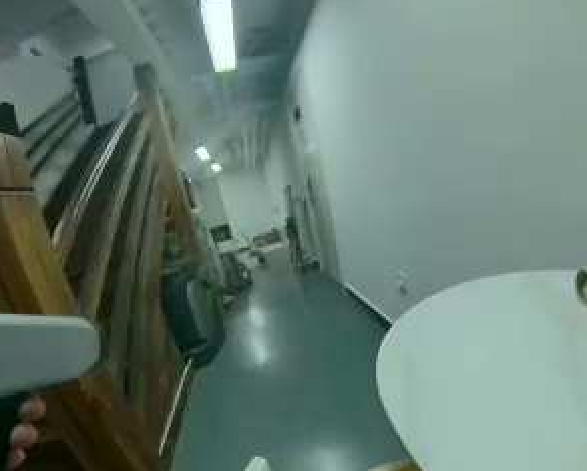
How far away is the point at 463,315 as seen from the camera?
0.352 metres

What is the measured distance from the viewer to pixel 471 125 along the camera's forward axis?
0.854m

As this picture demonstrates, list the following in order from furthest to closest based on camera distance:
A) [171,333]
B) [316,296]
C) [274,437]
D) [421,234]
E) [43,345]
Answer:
[316,296] → [171,333] → [421,234] → [274,437] → [43,345]

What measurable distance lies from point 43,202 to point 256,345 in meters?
2.410

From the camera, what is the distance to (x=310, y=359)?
1.693 metres

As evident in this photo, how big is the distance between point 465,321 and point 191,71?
328.4 centimetres

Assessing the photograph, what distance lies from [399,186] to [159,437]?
154.3 cm

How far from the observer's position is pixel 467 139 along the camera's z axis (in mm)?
881

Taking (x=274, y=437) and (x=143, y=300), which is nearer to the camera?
(x=274, y=437)

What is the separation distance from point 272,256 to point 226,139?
164.8cm

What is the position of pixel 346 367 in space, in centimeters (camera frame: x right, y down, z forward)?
(29.4, 70.1, 152.7)

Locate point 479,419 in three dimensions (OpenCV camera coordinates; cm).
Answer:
(14.3, 12.9, 17.6)

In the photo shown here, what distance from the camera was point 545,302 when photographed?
0.329m

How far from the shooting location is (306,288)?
3.109 m

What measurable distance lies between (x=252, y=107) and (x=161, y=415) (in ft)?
11.825

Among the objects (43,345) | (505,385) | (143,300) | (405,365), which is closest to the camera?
(43,345)

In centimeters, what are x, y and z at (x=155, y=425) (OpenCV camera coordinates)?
(-61.3, 77.0, 106.4)

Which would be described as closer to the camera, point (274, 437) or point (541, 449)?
point (541, 449)

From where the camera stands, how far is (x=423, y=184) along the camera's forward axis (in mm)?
1186

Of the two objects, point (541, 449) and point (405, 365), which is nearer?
point (541, 449)

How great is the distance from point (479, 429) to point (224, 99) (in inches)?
154.80

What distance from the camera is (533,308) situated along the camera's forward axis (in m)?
0.322

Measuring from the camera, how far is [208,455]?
1.035 meters
